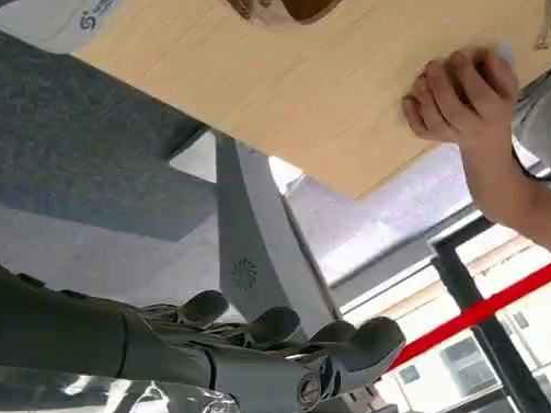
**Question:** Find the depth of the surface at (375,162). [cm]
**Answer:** I'd estimate 60.0 cm.

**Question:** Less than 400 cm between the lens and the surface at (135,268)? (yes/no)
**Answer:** yes

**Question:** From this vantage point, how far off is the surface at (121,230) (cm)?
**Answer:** I'd estimate 189.3 cm.

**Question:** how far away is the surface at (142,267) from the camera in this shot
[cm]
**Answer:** Maybe 221.4 cm.

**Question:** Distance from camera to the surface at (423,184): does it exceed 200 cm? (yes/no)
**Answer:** yes

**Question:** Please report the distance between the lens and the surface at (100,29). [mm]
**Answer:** Approximately 276 mm.

